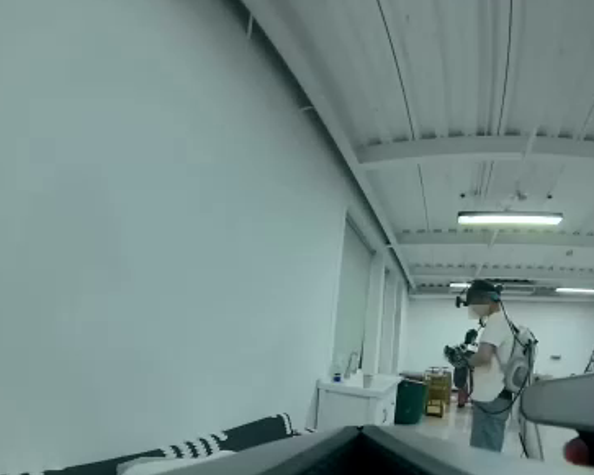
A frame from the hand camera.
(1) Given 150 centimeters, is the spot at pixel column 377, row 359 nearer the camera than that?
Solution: no
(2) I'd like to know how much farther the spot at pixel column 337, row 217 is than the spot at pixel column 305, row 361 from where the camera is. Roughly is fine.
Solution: 75 centimeters
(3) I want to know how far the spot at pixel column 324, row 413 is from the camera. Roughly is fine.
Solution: 152 centimeters
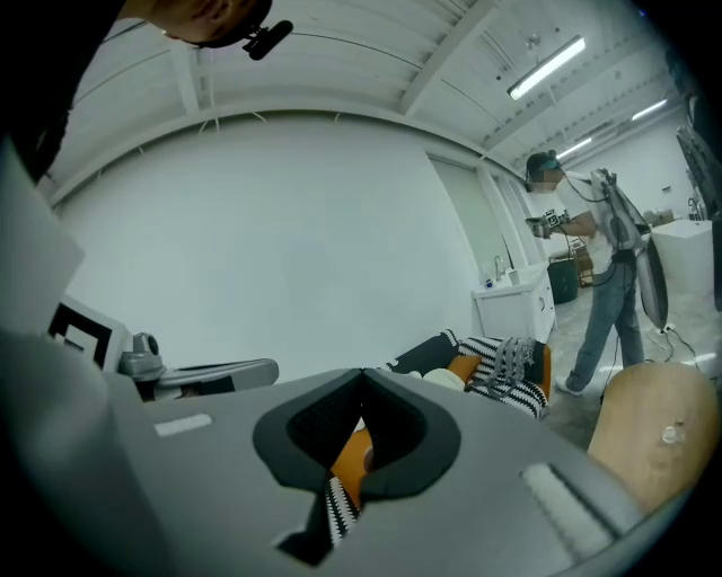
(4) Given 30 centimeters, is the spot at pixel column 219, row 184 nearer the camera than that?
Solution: no
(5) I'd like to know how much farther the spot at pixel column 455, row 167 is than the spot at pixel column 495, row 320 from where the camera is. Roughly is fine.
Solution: 92 centimeters
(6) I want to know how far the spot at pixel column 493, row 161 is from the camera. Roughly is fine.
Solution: 247 centimeters
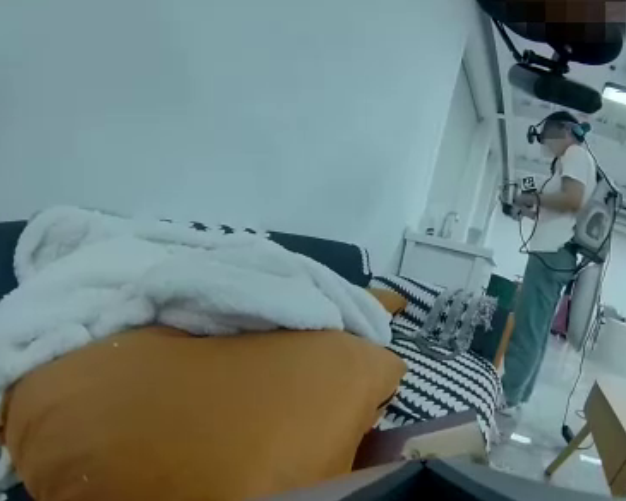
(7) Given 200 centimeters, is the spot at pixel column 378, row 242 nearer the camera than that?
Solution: yes
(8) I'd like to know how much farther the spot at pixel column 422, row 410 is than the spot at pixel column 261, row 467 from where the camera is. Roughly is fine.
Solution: 21 centimeters
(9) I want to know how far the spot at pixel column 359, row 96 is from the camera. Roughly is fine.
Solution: 97 centimeters
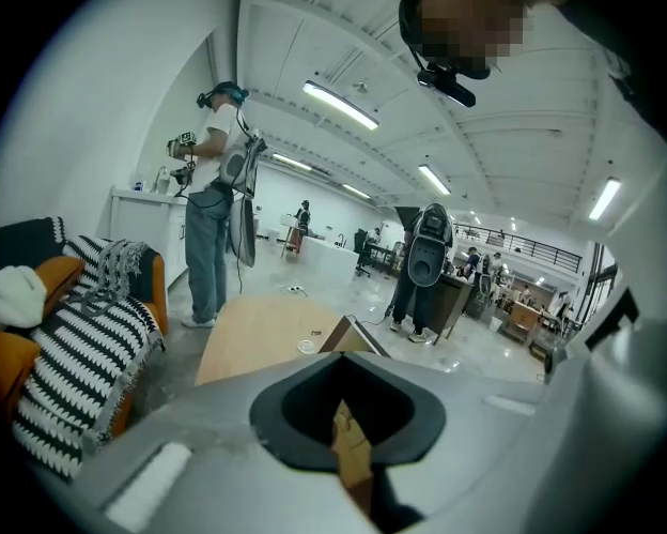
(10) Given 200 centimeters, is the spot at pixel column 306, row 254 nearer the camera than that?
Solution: no
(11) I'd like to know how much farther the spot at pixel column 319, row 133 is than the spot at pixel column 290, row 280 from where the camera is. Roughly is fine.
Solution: 70 centimeters
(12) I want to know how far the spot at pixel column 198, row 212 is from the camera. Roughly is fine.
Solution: 68 centimeters
